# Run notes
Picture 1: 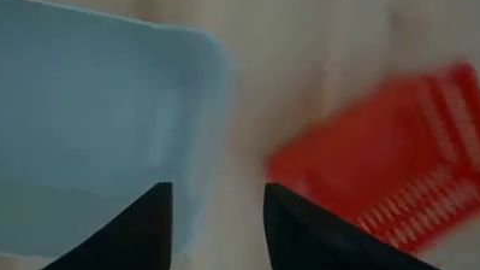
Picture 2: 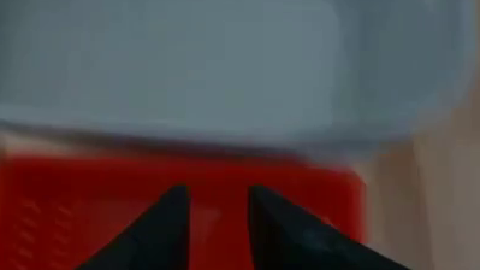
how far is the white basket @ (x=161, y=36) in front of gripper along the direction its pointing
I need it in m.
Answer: Approx. 0.174 metres.
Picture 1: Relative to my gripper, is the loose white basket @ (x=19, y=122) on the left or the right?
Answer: Confirmed: left.
